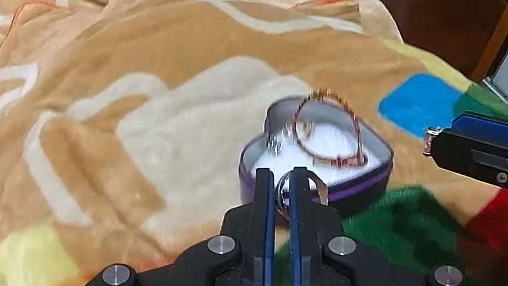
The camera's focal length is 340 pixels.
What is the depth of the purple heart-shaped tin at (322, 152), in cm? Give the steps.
Real size: about 9.5 cm
Edge pixels: (247, 143), (393, 162)
Size in pixels = sqrt((393 - 247)^2 + (162 - 143)^2) = 147 px
Distance = focal length * real size / size in pixels = 340 * 9.5 / 147 = 22.0 cm
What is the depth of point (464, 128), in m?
0.153
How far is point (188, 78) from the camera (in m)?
0.293
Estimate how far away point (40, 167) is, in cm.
19.9
